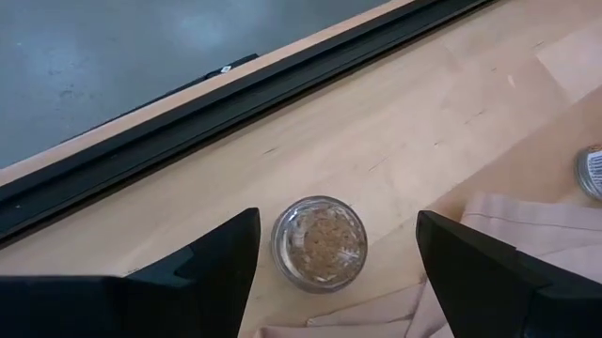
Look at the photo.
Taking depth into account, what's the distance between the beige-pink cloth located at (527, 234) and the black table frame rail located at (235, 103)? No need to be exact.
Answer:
about 8 in
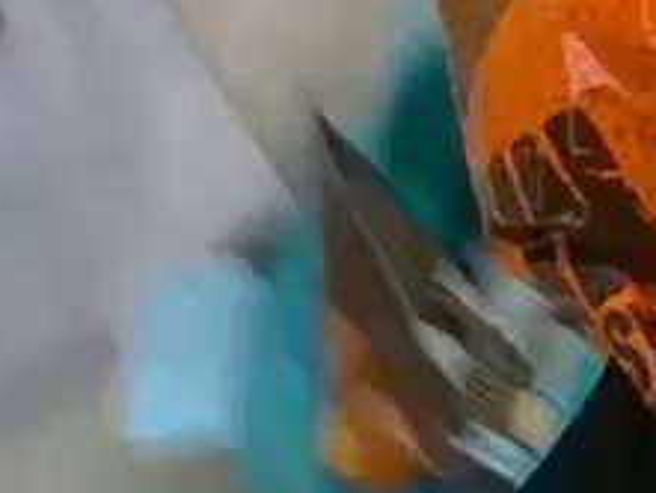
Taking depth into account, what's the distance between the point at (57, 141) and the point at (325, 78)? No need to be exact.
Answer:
about 3 in
